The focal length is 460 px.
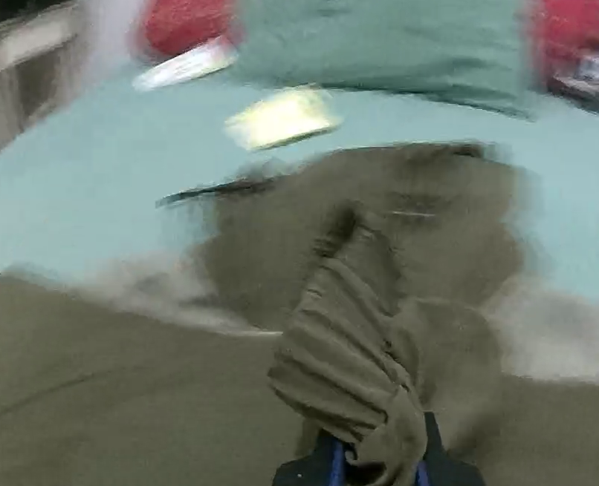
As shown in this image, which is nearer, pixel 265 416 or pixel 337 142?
pixel 265 416

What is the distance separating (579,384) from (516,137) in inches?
19.51

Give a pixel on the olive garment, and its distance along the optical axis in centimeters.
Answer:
[85, 413], 26.6 centimeters

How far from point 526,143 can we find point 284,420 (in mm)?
568

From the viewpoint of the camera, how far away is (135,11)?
1469 millimetres

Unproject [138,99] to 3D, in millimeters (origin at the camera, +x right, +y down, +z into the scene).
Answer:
(-358, -318, 928)

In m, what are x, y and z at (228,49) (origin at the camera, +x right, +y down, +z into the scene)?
(-0.168, -0.427, 0.939)

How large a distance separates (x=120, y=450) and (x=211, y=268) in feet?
0.498

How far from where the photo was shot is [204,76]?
3.264ft

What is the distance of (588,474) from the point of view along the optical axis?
0.196 m

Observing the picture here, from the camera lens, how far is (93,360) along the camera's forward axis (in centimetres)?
29.7

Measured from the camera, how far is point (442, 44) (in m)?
0.685

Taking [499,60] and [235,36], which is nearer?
[499,60]

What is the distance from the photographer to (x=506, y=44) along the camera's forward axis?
0.671 meters

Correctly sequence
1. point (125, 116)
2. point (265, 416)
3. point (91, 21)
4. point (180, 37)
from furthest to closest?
point (91, 21), point (180, 37), point (125, 116), point (265, 416)

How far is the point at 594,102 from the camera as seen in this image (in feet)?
2.447

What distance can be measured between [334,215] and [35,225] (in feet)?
1.314

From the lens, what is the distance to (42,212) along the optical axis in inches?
21.44
